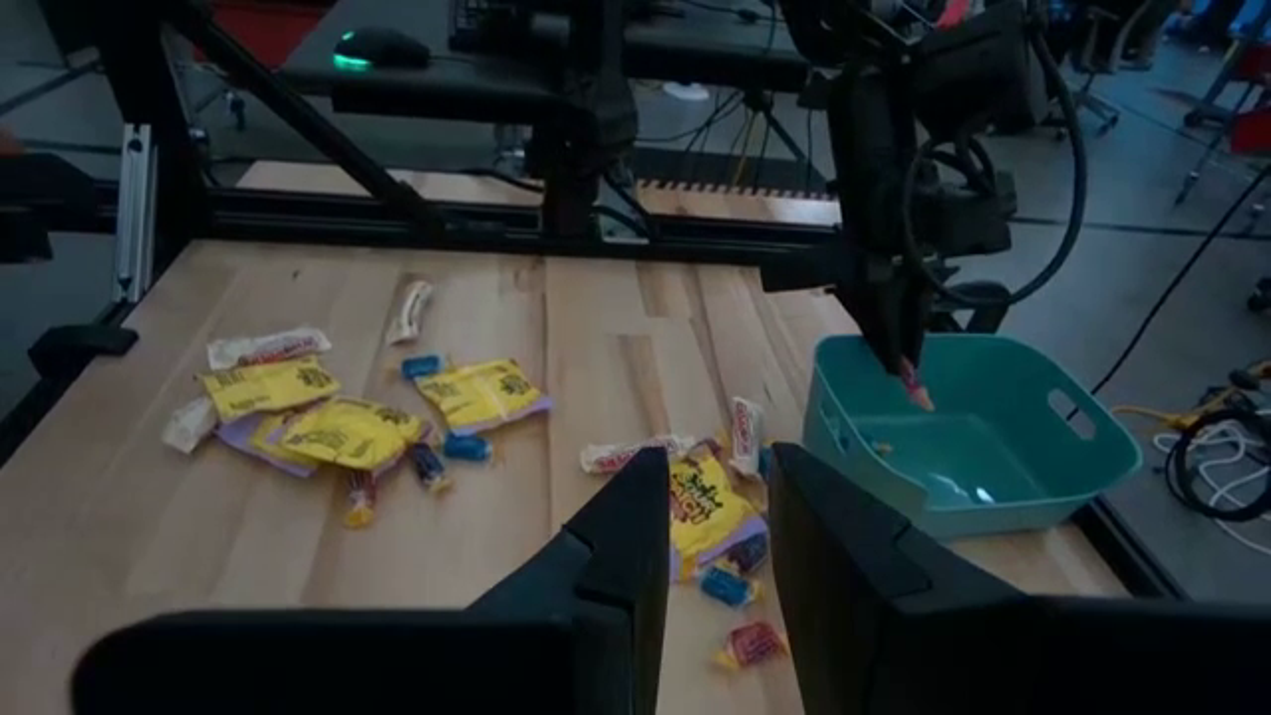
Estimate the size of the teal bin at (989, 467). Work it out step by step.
Real size ≈ 22.0 cm
Edges: (803, 435), (1129, 435)
Size in pixels = 1129 - 803 = 326 px
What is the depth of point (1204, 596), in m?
1.47
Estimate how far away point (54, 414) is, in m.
0.43
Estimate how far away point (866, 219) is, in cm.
42.5
